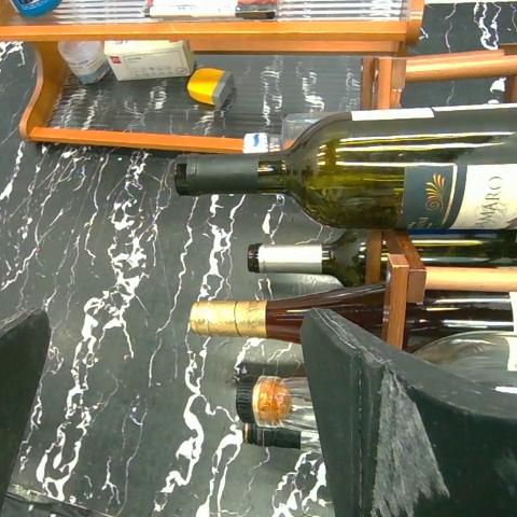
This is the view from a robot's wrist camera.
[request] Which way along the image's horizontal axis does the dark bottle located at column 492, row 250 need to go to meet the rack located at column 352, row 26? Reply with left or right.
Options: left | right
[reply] left
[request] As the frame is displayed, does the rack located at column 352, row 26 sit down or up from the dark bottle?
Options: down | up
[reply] up
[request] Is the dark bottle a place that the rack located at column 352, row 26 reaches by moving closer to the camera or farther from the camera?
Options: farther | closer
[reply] closer
